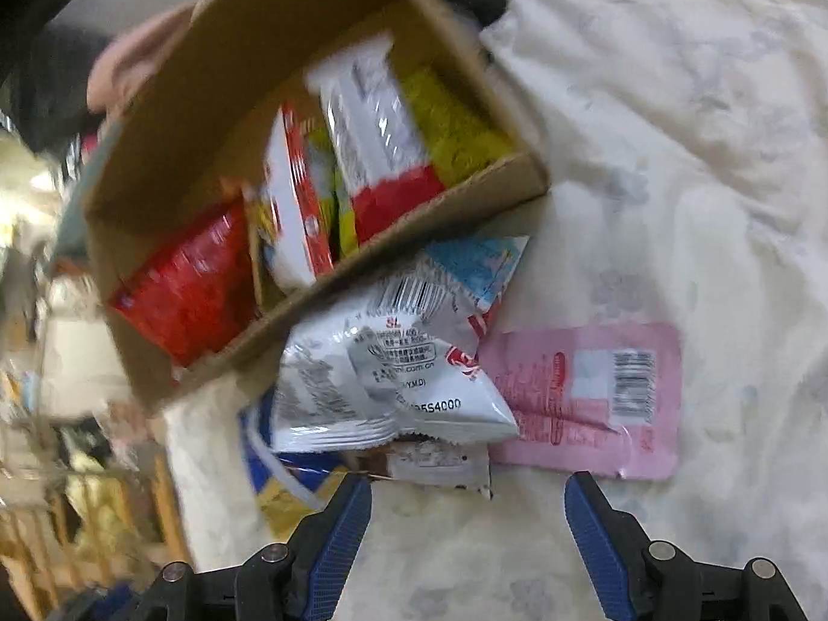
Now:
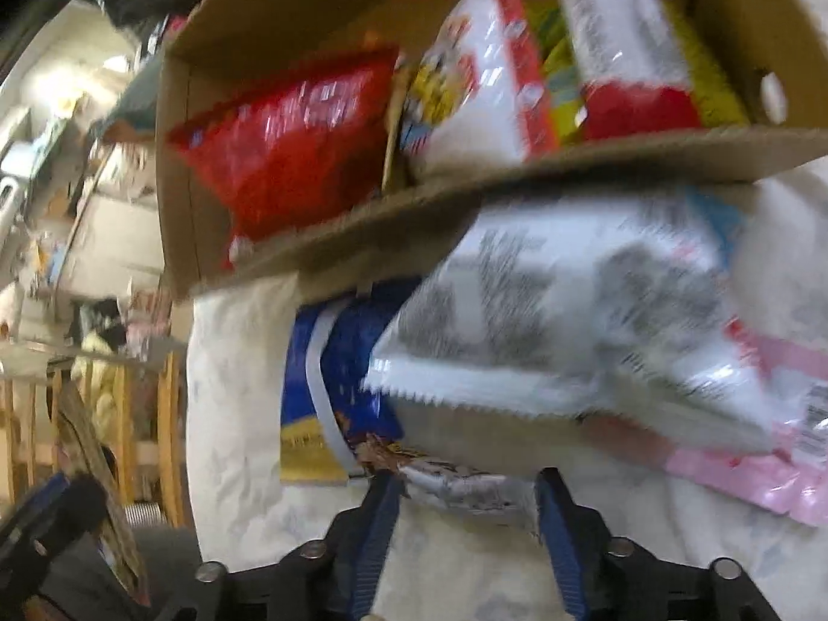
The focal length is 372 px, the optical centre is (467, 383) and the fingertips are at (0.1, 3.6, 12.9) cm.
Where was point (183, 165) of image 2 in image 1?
[125, 322]
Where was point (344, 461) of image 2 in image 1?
[310, 505]
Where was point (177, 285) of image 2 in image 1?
[145, 404]
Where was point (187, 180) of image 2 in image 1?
[131, 332]
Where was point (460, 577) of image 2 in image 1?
[393, 577]
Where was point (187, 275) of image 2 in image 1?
[150, 396]
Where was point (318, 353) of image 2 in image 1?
[253, 434]
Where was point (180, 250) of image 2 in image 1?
[139, 377]
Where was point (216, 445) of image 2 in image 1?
[209, 525]
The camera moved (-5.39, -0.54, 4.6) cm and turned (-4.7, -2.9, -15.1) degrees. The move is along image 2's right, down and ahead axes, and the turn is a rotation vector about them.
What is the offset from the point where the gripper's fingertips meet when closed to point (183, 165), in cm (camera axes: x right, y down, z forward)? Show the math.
Match in image 1: (125, 322)
Lens distortion: too large to triangulate
Depth by eye ≈ 13.8 cm
Right of the camera ≈ -16.4 cm
Down from the camera ≈ -12.5 cm
From the fingertips = (right, down, depth) - fingertips = (-16.4, -12.5, 13.8) - (0.1, 3.6, 12.9) = (-16.5, -16.1, 0.9) cm
Would the fingertips close on that exact spot? no
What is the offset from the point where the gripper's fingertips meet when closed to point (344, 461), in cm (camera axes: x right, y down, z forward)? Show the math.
Match in image 1: (310, 505)
Lens distortion: too large to triangulate
Depth by eye ≈ 16.1 cm
Right of the camera ≈ -5.7 cm
Down from the camera ≈ 3.6 cm
From the fingertips = (right, down, depth) - fingertips = (-5.7, 3.6, 16.1) - (0.1, 3.6, 12.9) = (-5.8, 0.0, 3.2) cm
Would the fingertips close on that exact spot? no
